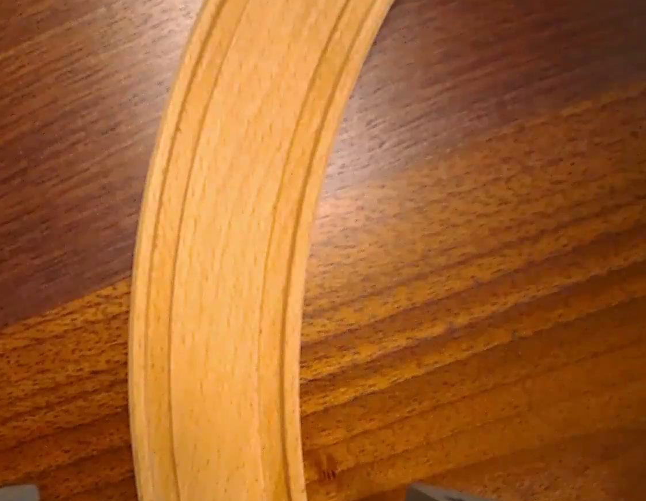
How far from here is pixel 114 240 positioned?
0.135 meters

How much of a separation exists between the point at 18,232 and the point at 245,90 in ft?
0.214

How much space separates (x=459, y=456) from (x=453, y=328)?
0.111 feet

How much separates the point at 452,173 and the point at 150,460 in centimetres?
10.5

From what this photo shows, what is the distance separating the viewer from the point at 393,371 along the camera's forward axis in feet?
0.481

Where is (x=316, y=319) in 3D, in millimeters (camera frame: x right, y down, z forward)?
(-1, 17, 144)

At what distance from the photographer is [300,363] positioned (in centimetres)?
14.2

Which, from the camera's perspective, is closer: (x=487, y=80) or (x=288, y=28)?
(x=288, y=28)

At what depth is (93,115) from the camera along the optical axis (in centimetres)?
13.6

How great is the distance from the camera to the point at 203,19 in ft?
0.434

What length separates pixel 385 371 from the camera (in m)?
0.146

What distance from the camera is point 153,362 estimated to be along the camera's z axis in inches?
4.88

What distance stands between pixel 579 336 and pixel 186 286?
0.350 feet

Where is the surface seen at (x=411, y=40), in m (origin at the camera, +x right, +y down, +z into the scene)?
(0.024, -0.054, 0.154)

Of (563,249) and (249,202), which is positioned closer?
(249,202)

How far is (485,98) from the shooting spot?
15.7 centimetres

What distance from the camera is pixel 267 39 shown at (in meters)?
0.135

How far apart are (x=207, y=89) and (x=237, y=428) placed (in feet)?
0.259

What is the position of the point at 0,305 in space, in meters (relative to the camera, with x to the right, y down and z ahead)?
(-0.079, 0.012, 0.127)
